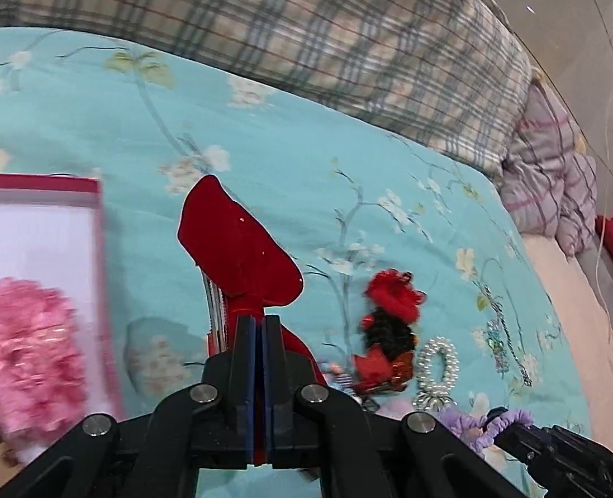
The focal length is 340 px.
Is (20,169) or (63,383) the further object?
(20,169)

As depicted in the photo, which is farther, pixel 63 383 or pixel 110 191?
pixel 110 191

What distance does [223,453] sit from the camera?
0.064 metres

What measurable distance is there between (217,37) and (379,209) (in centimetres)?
28.2

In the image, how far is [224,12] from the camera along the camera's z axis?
32.2 cm

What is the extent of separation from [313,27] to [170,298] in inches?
15.06

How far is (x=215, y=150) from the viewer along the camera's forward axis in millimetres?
330

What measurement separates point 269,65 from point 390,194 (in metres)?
0.229

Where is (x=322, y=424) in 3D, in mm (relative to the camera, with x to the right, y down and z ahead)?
(5, 41, 73)

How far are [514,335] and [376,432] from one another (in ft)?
1.546

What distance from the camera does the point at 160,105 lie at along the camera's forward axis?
30.2cm

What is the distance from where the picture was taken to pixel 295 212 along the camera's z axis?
351mm

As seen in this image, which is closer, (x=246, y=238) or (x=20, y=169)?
(x=246, y=238)

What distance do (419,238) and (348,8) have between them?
1.069 ft

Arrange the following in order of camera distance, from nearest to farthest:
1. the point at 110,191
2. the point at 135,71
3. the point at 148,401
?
the point at 148,401 < the point at 110,191 < the point at 135,71

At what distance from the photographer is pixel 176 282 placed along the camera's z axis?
0.256 m

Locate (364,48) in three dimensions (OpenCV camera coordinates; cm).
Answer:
(9.5, -29.3, 44.7)

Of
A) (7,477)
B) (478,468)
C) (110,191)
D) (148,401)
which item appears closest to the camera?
(478,468)

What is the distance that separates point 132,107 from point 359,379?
0.322 metres

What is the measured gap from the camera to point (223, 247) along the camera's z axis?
14.9cm

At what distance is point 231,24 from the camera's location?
13.30 inches

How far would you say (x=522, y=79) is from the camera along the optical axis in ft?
2.028

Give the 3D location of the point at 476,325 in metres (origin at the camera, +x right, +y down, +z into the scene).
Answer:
(0.217, 0.096, 0.394)
